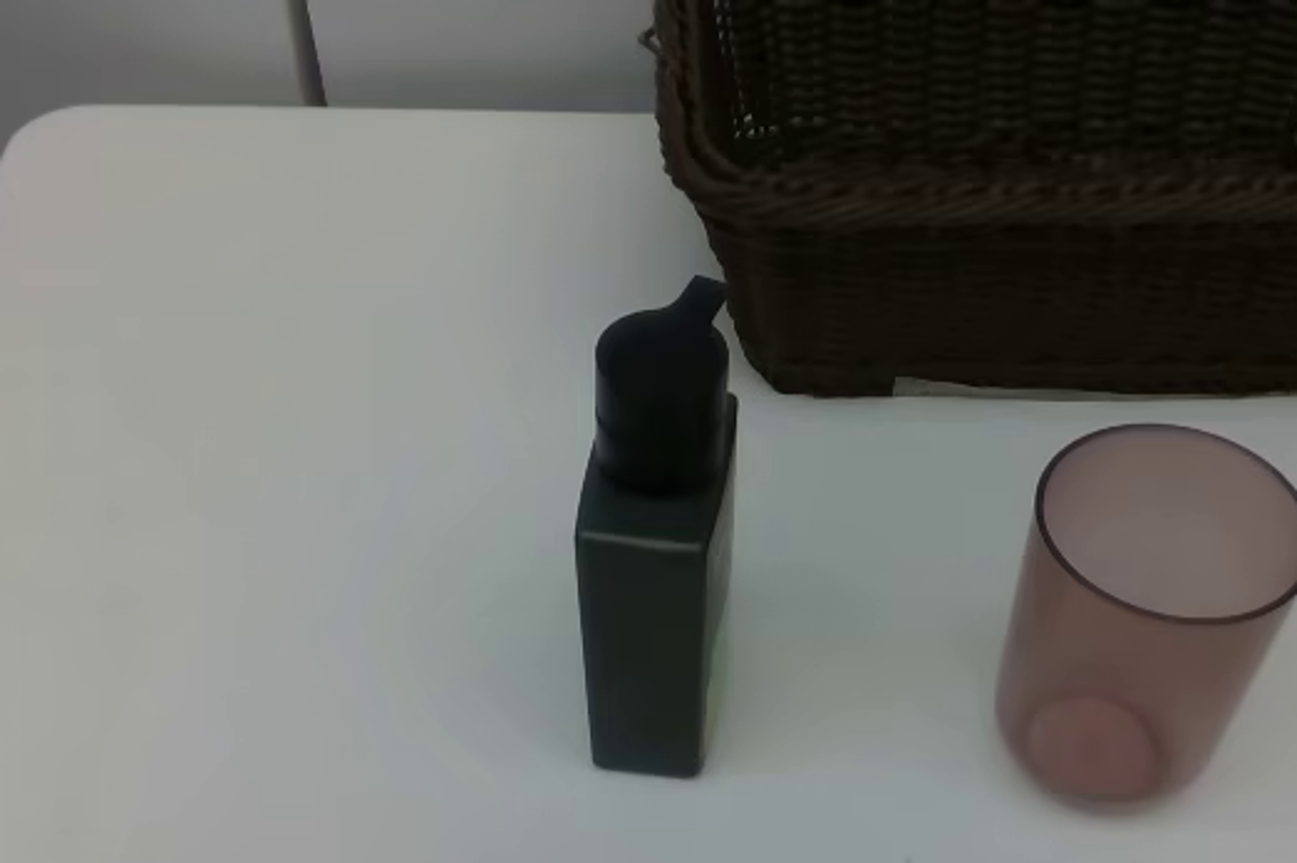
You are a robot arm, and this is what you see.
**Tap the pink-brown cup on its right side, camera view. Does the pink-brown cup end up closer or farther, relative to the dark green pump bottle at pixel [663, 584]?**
closer

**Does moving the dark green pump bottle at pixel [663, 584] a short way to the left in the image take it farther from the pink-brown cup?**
yes

